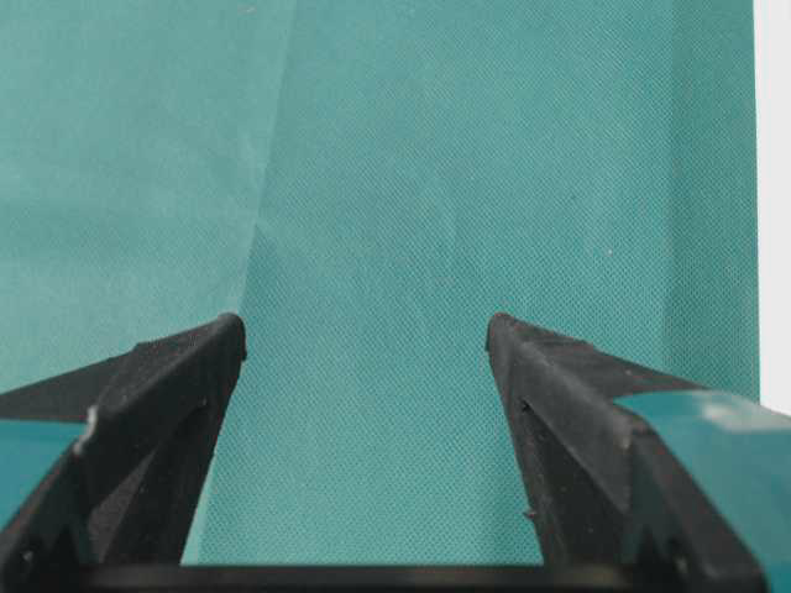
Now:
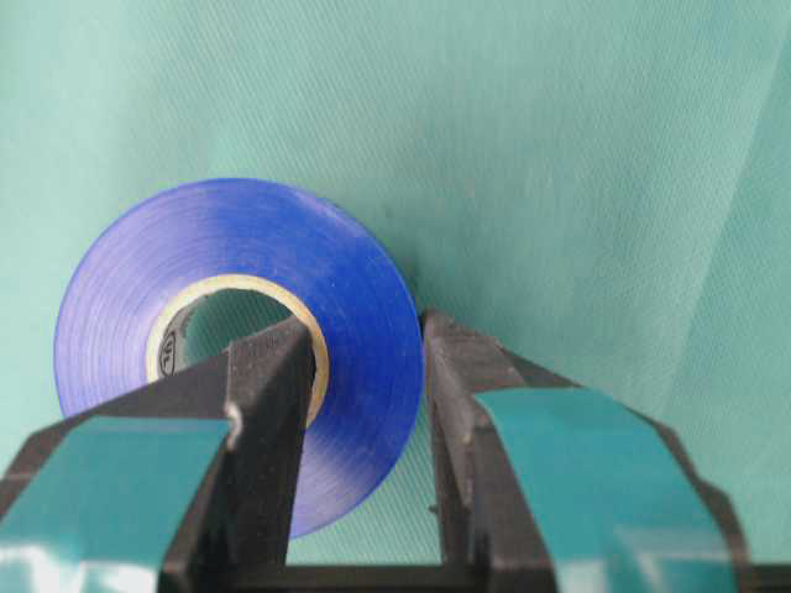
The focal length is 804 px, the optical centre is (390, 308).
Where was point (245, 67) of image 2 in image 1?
out of view
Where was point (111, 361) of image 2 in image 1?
out of view
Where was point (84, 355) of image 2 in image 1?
out of view
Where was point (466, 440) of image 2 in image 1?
on the gripper
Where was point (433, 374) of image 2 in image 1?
on the gripper
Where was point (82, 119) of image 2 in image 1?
out of view
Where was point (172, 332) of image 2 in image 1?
out of view
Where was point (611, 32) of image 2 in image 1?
[133, 270]
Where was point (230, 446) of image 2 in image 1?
on the gripper
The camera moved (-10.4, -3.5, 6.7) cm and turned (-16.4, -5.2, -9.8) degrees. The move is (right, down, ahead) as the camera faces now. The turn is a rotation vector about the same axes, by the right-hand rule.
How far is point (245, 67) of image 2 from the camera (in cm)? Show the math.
Match in image 1: out of view, so can't triangulate
Estimated depth ≈ 19.5 cm
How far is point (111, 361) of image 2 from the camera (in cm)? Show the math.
Match in image 1: out of view, so can't triangulate
Estimated depth ≈ 13.8 cm
